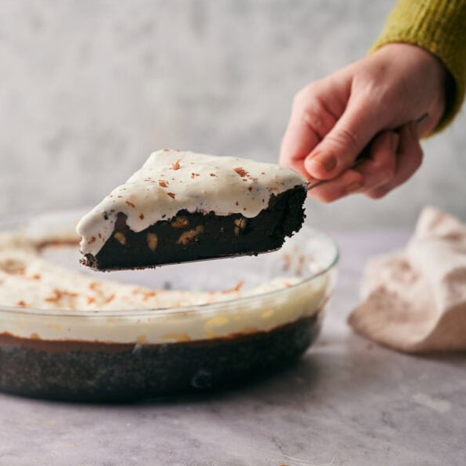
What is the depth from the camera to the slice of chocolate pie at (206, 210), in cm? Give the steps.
Edges: (79, 222), (306, 194)
Physical span across the line of sight ~ 9.9 cm
Apparent span = sqrt((306 - 79)**2 + (222 - 194)**2) = 229 px
Focal length ~ 1360 px
Depth = focal length * physical span / apparent span = 1360 * 9.9 / 229 = 58.8 cm
